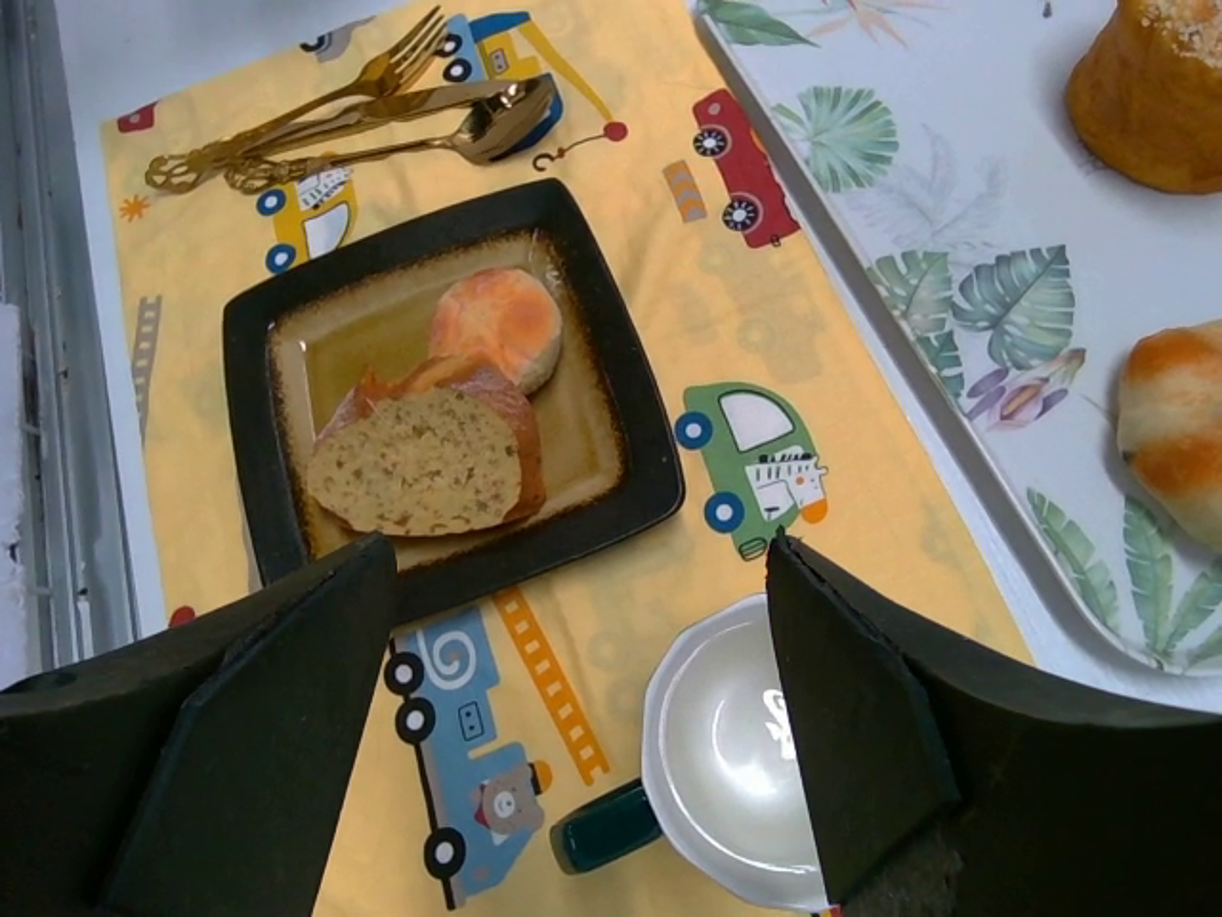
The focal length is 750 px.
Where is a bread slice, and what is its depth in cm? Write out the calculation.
Pixel: (430, 453)
Endpoints: (309, 459), (539, 436)
Apparent size = √((539 − 309)² + (459 − 436)²) = 231 px
Real size ≈ 10.5 cm
Depth = focal length × real size / apparent size = 750 × 10.5 / 231 = 34.1 cm
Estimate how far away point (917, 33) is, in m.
0.410
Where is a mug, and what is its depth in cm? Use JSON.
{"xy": [718, 788], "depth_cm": 21.3}
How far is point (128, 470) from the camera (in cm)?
39.0
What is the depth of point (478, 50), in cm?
45.1
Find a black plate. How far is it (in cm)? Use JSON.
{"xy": [541, 209], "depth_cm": 38.2}
